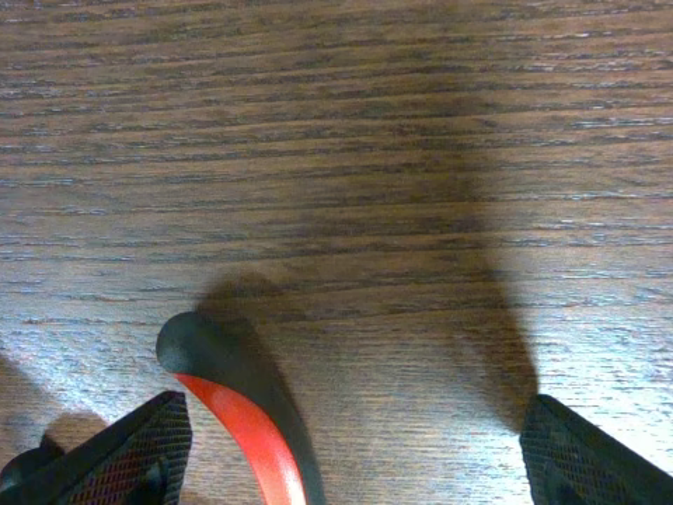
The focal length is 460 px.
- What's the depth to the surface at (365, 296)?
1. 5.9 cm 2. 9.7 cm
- 2. 9.7 cm
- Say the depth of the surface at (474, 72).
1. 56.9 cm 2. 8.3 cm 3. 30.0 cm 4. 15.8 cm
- 2. 8.3 cm
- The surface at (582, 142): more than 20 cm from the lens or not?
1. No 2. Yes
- 1. No
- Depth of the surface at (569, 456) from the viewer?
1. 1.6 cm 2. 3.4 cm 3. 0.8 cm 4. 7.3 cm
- 4. 7.3 cm
